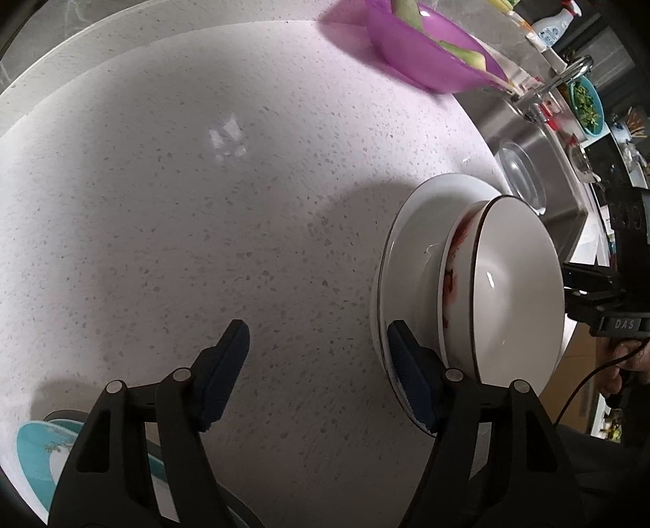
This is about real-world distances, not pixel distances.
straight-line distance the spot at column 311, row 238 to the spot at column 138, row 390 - 4.6 in
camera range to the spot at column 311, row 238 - 5.7 in
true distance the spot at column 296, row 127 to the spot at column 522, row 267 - 7.0 in
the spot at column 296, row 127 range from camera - 6.2 in
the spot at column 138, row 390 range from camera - 2.4 in
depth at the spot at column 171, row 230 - 4.7 in
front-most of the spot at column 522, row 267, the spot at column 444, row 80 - the spot at column 522, row 267
